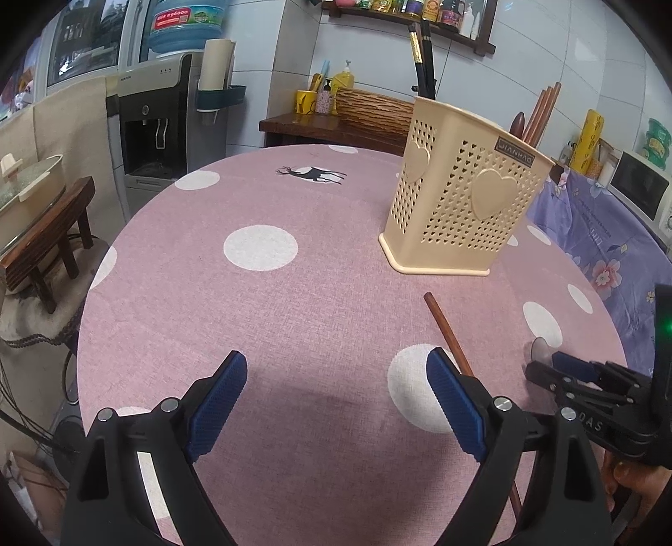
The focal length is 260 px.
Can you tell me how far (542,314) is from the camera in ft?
0.774

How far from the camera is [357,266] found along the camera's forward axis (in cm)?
23.5

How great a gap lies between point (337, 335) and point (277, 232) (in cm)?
13.0

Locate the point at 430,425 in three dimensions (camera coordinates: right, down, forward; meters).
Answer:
(0.059, 0.090, 0.137)

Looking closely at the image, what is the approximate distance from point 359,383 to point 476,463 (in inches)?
3.90

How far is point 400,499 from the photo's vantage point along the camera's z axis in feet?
0.330

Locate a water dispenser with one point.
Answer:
[151, 125]

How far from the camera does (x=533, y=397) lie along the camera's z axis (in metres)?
0.155

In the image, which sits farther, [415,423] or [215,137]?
[215,137]

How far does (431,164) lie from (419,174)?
1.8 centimetres

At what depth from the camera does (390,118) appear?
2.188ft

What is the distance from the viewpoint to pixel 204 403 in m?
0.067

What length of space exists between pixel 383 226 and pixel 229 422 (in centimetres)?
25.7

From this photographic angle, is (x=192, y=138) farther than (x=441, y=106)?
Yes

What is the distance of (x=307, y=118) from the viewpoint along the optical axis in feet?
2.642

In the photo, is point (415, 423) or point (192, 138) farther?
point (192, 138)

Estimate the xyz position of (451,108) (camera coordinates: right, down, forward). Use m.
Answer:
(0.077, -0.117, 0.132)

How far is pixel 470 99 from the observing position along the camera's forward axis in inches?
33.14
